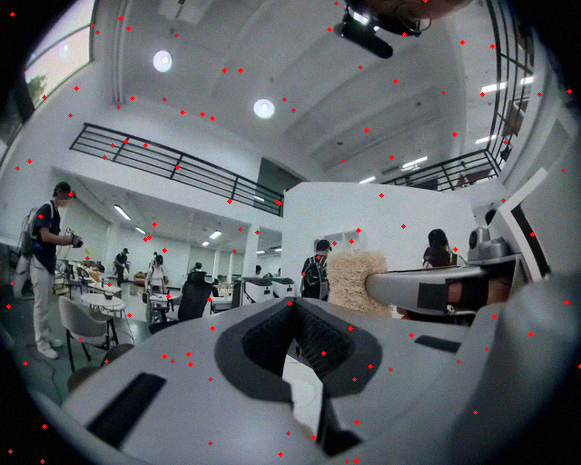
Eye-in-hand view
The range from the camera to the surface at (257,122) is 386 cm.
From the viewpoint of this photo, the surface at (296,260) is 318 cm away.
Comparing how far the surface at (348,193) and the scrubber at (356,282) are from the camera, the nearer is the scrubber at (356,282).
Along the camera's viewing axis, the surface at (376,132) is 409 cm out.
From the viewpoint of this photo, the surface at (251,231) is 328 cm away.
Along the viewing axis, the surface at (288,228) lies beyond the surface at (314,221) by 68 cm.
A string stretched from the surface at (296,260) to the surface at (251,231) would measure 131 cm.
